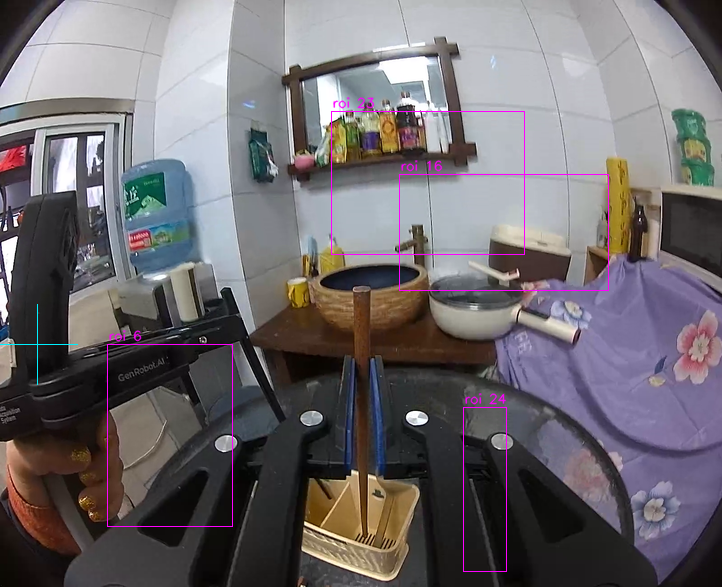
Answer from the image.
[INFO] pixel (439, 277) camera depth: 1.103 m.
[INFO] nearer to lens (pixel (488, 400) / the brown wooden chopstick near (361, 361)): The brown wooden chopstick near (361, 361).
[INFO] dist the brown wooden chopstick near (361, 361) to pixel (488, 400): 0.489 m.
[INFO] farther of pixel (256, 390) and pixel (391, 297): Pixel (256, 390).
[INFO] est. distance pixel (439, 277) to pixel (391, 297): 0.417 m.
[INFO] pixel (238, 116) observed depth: 0.783 m.
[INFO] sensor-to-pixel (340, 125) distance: 0.947 m.
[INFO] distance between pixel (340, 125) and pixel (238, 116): 0.395 m.
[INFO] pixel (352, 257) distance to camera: 1.200 m.
